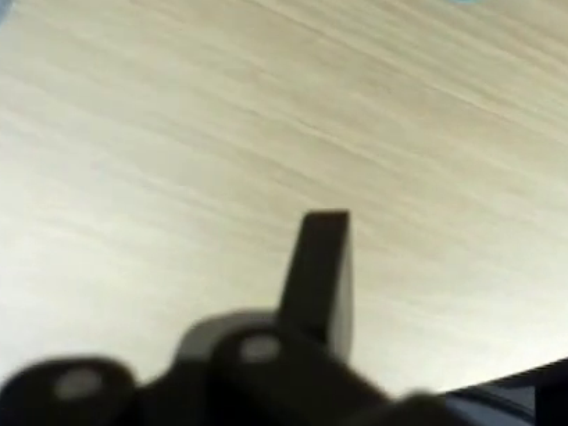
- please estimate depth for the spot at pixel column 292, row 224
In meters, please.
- 0.456m
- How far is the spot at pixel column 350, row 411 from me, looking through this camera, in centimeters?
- 10.1cm
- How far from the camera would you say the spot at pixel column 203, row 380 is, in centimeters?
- 11.7cm
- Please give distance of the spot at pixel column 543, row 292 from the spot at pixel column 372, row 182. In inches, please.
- 4.5in
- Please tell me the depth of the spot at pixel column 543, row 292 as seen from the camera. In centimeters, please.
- 48.2cm
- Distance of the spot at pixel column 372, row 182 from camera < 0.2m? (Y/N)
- N
